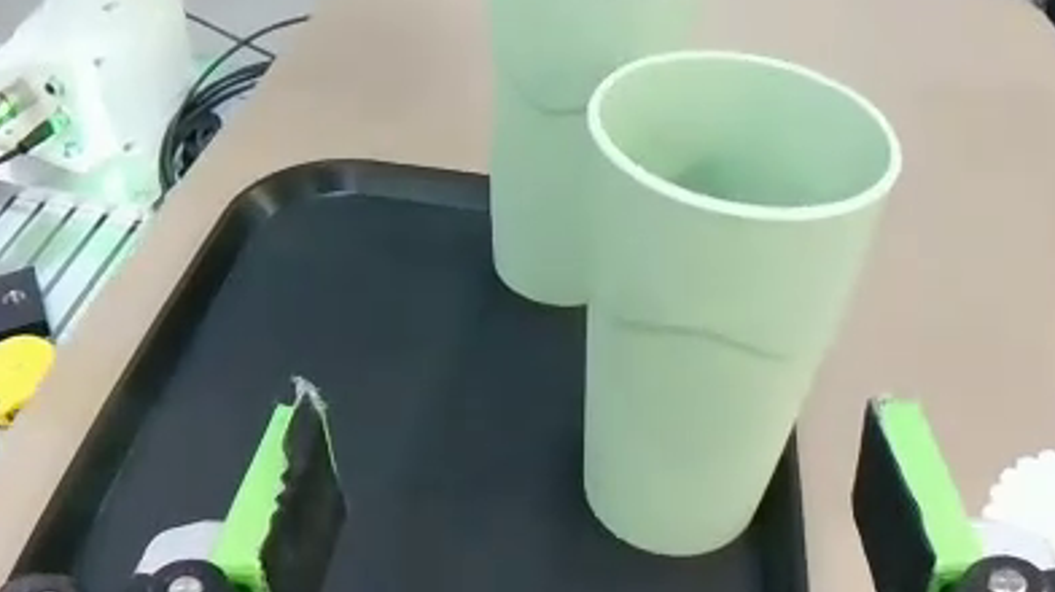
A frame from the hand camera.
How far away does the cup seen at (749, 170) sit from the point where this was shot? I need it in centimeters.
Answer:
31.2 cm
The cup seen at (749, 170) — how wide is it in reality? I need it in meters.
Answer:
0.072 m
